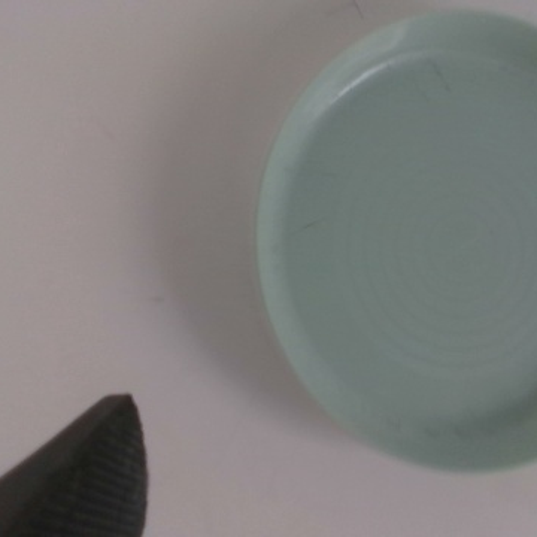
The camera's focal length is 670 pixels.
Q1. How far away along the pointing direction is the green bowl at pixel 466,218 from the gripper fingertips (m)? Round it. Answer in JSON.
A1. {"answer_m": 0.18}

Q2. How far is the green bowl at pixel 466,218 displaced sideways from the gripper fingers (m)? Round it. Answer in JSON. Count right as positive.
A2. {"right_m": 0.06}

